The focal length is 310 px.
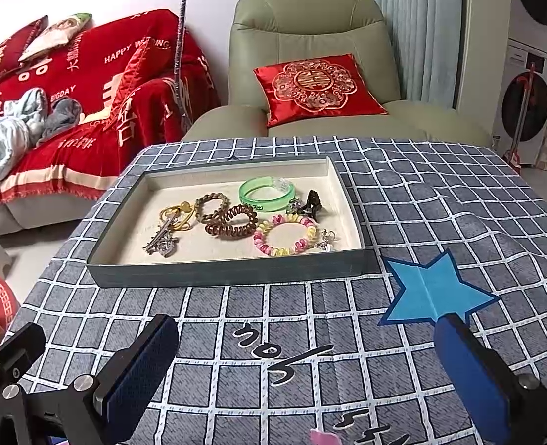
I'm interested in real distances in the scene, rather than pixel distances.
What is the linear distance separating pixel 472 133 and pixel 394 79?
1.970ft

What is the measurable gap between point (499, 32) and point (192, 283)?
1.51 meters

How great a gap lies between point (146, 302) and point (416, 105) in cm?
108.7

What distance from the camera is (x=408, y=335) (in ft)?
0.75

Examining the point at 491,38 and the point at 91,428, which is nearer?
the point at 91,428

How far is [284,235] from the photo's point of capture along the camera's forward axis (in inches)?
13.53

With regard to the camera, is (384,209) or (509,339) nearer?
(509,339)

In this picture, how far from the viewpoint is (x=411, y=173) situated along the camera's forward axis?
0.45m

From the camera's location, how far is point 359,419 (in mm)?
176

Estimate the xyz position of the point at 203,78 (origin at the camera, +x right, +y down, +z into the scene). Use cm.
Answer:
(-37.4, -73.5, 142.1)

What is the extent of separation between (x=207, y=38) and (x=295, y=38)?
633mm

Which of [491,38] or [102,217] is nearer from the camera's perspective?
[102,217]

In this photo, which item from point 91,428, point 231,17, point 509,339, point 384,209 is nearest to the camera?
point 91,428

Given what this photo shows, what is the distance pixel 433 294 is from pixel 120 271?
12.28 inches

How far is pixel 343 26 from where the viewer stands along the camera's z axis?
45.91 inches

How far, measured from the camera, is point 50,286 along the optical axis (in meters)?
0.30

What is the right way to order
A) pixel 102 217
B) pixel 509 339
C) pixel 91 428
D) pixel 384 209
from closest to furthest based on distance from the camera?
pixel 91 428 < pixel 509 339 < pixel 384 209 < pixel 102 217

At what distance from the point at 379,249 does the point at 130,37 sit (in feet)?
5.48

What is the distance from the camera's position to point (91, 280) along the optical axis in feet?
1.02

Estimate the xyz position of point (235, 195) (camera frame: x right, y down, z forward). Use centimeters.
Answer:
(-5.3, -3.8, 41.9)

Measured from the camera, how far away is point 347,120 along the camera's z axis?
3.001 ft

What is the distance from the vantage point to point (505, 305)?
0.760ft

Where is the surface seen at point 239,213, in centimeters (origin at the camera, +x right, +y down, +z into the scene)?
(-4.0, -1.0, 35.5)
